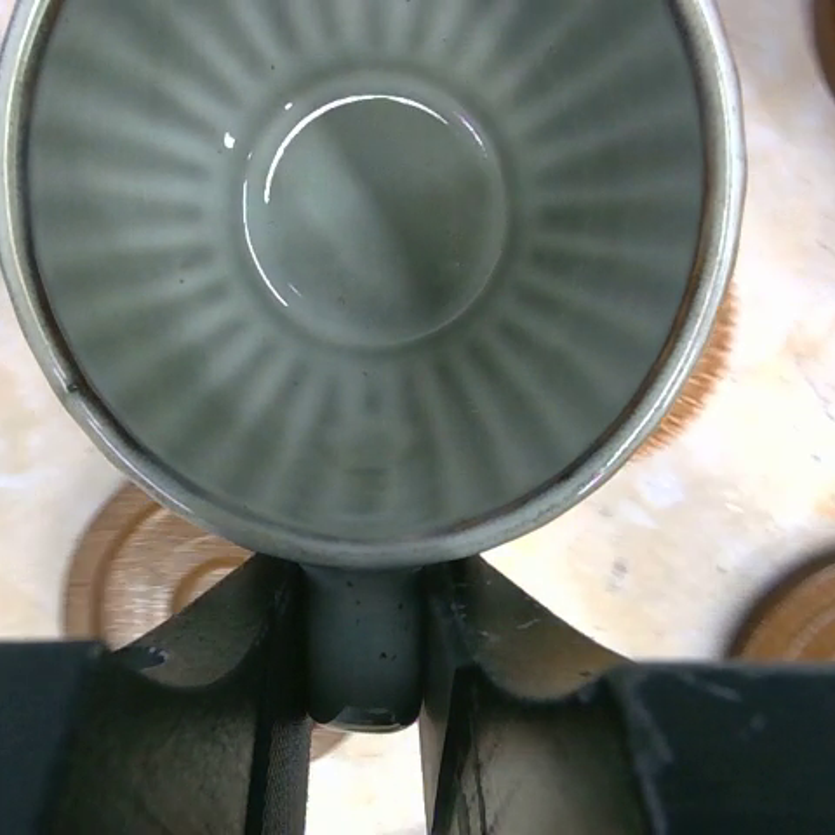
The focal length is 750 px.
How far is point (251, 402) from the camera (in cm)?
12.8
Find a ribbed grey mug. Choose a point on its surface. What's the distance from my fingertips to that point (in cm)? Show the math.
Where the fingertips would meet: at (367, 515), depth ≈ 14.9 cm
Ribbed grey mug: at (367, 213), depth ≈ 14.5 cm
Ahead = object depth − fingertip depth = 14.5 − 14.9 = -0.4 cm
Right of the fingertips ≈ 0.0 cm
Down from the fingertips ≈ -5.9 cm
Distance = √(ahead² + right² + down²) = √((-0.4)² + 0.0² + (-5.9)²) = 5.9 cm
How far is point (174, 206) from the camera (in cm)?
13.0
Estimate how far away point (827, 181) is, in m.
0.239
